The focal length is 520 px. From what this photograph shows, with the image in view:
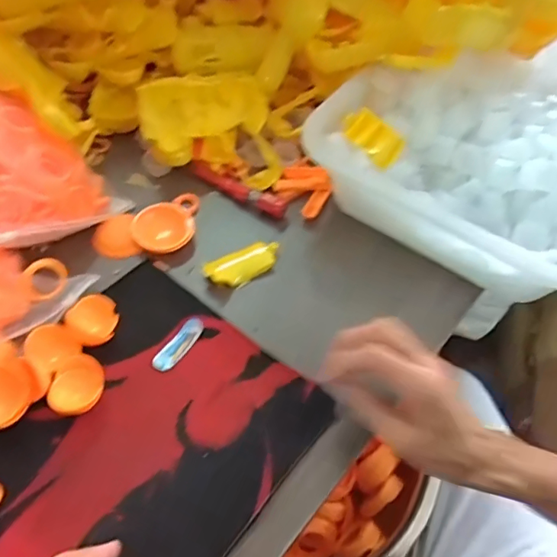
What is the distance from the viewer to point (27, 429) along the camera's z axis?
1.302 feet

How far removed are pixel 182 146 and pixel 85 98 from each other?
0.173 m

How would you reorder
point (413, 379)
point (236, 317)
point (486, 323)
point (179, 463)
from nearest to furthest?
point (413, 379) → point (179, 463) → point (236, 317) → point (486, 323)

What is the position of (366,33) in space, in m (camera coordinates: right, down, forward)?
(0.104, -0.288, 0.615)

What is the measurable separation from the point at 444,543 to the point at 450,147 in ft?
1.295

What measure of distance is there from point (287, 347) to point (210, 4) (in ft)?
1.383

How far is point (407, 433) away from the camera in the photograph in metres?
0.346

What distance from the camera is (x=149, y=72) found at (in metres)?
0.643

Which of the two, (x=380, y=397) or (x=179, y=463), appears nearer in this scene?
(x=380, y=397)

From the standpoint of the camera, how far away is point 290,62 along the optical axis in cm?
58.9

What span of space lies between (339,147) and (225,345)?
202 mm

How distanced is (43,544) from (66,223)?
0.847ft

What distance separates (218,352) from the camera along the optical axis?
1.454 feet

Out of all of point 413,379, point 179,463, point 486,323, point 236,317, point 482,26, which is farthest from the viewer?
point 486,323

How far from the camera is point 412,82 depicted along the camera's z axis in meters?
0.507

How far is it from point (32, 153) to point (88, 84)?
0.681 ft

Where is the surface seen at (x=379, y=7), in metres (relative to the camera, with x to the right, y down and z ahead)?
(0.106, -0.286, 0.550)

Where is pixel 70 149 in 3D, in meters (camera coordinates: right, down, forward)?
(-0.194, -0.121, 0.487)

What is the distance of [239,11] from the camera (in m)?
0.667

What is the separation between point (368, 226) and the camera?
0.526 m

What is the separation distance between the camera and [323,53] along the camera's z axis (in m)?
0.561

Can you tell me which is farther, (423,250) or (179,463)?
(423,250)

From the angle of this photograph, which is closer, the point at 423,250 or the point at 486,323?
the point at 423,250
